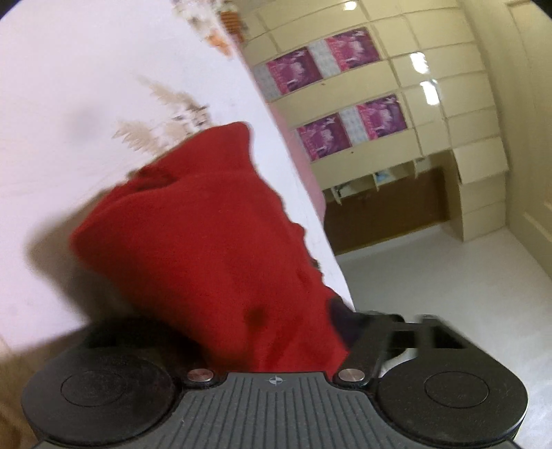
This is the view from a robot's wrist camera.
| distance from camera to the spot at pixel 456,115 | 194 centimeters |
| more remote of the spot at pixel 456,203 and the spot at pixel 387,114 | the spot at pixel 456,203 |
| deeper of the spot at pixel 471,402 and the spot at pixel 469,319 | the spot at pixel 469,319 |
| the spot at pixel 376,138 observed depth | 229 centimeters |
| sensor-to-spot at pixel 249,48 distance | 201 centimeters |
